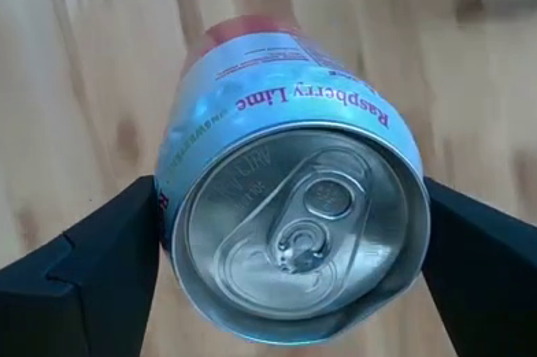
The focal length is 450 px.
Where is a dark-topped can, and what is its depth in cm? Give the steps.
Position in the image: (292, 186)
Edge pixels: (159, 192), (420, 163)
Span in pixels = √((420 − 159)² + (192 − 163)²) = 263 px
Physical span ≈ 5.1 cm
Distance from the camera = focal length × physical span ÷ span in pixels = 450 × 5.1 ÷ 263 = 8.7 cm
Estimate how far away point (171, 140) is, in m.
0.09
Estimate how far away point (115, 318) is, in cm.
7.2
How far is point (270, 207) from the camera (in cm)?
8.6
